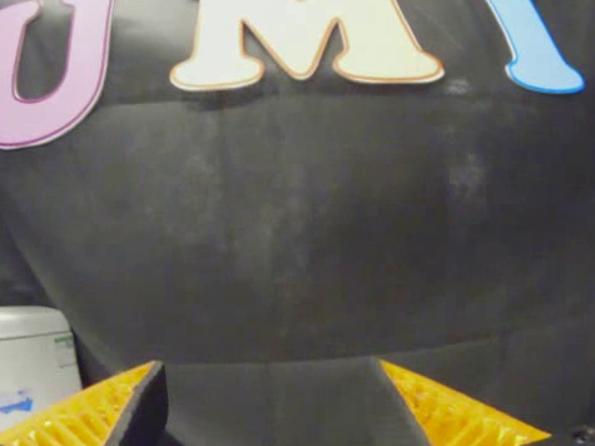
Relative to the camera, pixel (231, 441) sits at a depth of 46.3 cm.
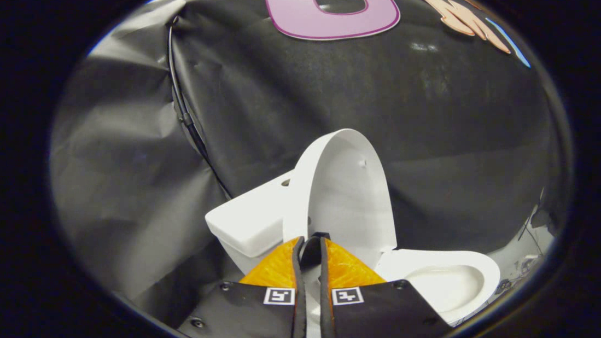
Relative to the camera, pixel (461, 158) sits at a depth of 30.4 cm.
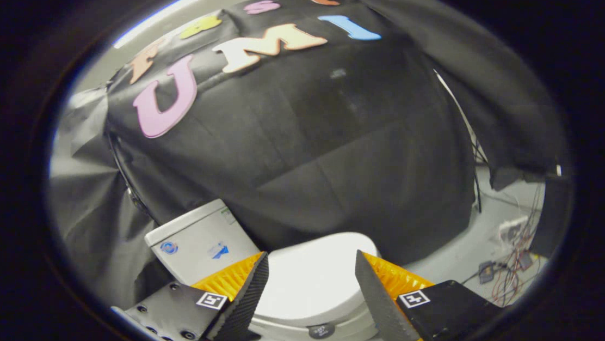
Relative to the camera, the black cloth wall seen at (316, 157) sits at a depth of 43.9 cm.
